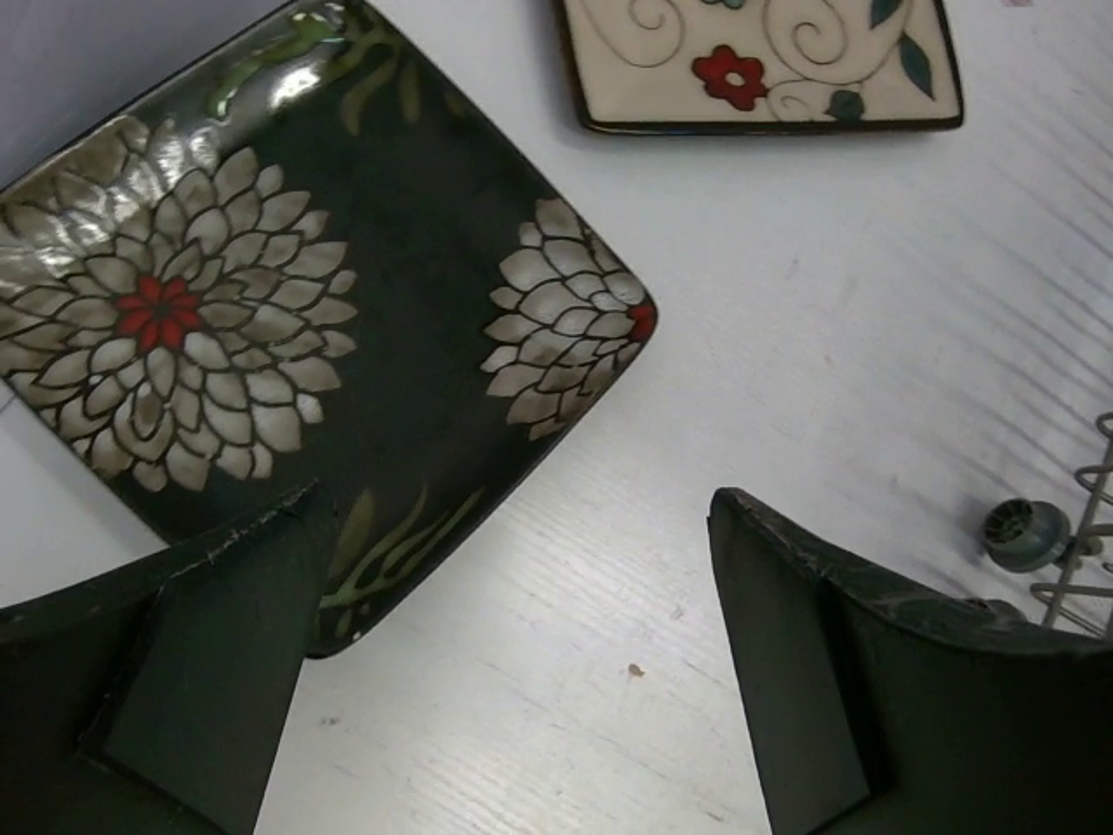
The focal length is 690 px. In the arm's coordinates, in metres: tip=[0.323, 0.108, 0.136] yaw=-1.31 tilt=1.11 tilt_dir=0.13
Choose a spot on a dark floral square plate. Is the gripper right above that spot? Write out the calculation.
Dark floral square plate: at (296, 270)
Where the gripper would land: (456, 526)
Error right in the image ≈ -0.063 m
Error up in the image ≈ 0.097 m
Image right, in the arm's axes = (cos(yaw), sin(yaw)) = (cos(-1.31), sin(-1.31)) = (0.258, -0.966)
Image up, in the arm's axes = (-sin(yaw), cos(yaw)) = (0.966, 0.258)
Move = error right × image right + error up × image up = -0.063 × (0.258, -0.966) + 0.097 × (0.966, 0.258) = (0.077, 0.086) m
New position = tip + move = (0.323, 0.108) + (0.077, 0.086) = (0.400, 0.194) m
Length of the move = √(0.077² + 0.086²) = 0.115 m
Lined up (within 0.02 m)? 0.115 ≥ 0.02, so no
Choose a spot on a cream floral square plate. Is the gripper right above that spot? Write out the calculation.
Cream floral square plate: at (658, 65)
Where the gripper would land: (456, 526)
Error right in the image ≈ 0.087 m
Error up in the image ≈ 0.215 m
Image right, in the arm's axes = (cos(yaw), sin(yaw)) = (cos(-1.31), sin(-1.31)) = (0.258, -0.966)
Image up, in the arm's axes = (-sin(yaw), cos(yaw)) = (0.966, 0.258)
Move = error right × image right + error up × image up = 0.087 × (0.258, -0.966) + 0.215 × (0.966, 0.258) = (0.230, -0.029) m
New position = tip + move = (0.323, 0.108) + (0.230, -0.029) = (0.553, 0.079) m
Length of the move = √(0.230² + (-0.029)²) = 0.232 m
Lined up (within 0.02 m)? 0.232 ≥ 0.02, so no
